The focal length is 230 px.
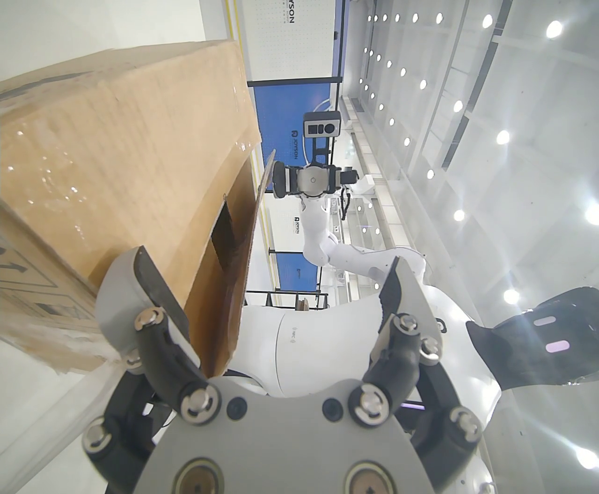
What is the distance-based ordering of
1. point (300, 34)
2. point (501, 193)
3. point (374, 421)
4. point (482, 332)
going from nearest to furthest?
1. point (374, 421)
2. point (482, 332)
3. point (300, 34)
4. point (501, 193)

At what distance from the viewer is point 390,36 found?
5.458m

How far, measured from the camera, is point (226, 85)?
224 mm

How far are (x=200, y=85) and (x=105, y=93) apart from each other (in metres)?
0.104

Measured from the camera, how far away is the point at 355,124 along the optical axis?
6.630 m

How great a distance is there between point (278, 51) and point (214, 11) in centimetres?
71.6

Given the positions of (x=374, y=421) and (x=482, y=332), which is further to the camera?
(x=482, y=332)

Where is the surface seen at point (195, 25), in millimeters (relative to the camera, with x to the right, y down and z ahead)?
(-192, -477, 439)

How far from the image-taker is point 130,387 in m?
0.075

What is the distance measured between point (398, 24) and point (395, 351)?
27.059 feet

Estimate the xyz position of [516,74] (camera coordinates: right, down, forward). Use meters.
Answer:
(3.849, -2.955, 3.261)

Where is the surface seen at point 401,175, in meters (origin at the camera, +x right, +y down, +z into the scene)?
(3.125, -2.055, 5.963)

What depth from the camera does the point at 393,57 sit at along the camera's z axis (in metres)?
5.653

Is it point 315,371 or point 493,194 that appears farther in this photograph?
point 493,194

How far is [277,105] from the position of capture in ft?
8.913

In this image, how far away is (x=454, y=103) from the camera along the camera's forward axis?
4359mm

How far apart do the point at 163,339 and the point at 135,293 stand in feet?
0.074

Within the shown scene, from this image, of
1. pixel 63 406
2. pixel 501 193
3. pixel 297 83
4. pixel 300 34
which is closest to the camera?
pixel 63 406

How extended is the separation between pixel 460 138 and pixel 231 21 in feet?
15.868

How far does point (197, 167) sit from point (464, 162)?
5.891 metres

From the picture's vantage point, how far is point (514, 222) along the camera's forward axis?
11.338 feet

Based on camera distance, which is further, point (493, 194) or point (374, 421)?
point (493, 194)

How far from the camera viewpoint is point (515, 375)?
411mm
